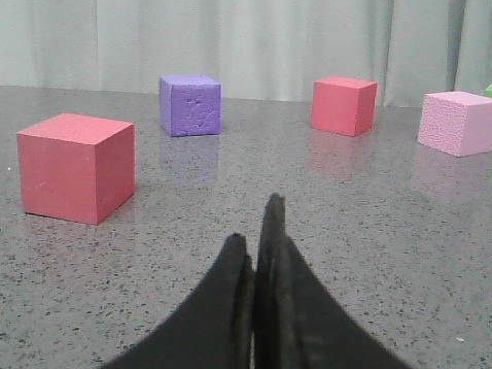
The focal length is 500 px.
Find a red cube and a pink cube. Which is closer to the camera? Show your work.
Red cube: pixel (74, 167), depth ≈ 35.2 cm
Pink cube: pixel (459, 122), depth ≈ 56.0 cm
Compare the depths: 35.2 < 56.0
Answer: red cube
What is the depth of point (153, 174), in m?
0.463
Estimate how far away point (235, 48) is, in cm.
77.0
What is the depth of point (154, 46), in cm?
76.3
